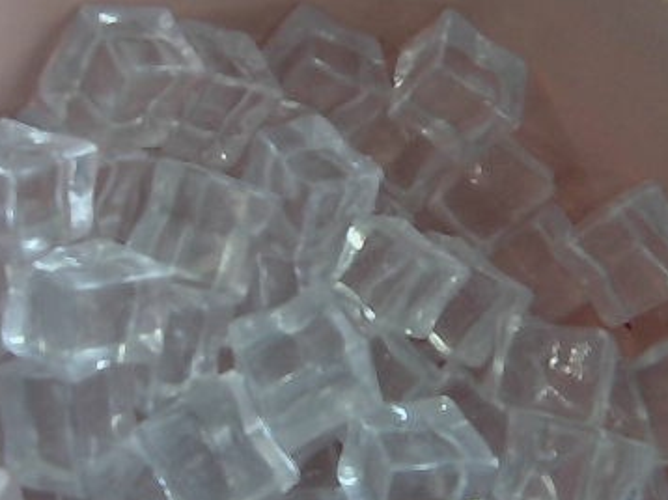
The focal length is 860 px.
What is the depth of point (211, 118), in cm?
18.5
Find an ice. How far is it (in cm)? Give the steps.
Position in the image: (417, 467)
Edge pixels: (338, 476), (496, 462)
Size in pixels = sqrt((496 - 338)^2 + (476 - 462)^2) = 159 px
Actual size ≈ 3.2 cm
Distance = focal length * actual size / size in pixels = 860 * 3.2 / 159 = 17.3 cm
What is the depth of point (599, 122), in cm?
20.0
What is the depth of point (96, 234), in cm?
17.8
